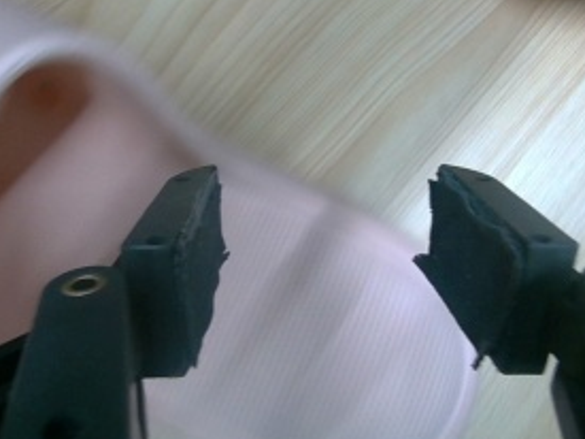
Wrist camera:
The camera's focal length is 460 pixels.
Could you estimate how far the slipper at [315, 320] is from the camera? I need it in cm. 16.8 centimetres
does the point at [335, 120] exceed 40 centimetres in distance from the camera No
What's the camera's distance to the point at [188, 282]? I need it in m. 0.080 metres
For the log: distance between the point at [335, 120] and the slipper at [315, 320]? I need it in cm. 7.6 centimetres
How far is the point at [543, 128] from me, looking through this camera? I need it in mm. 182 millimetres
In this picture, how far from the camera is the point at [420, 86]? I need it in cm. 18.3 centimetres
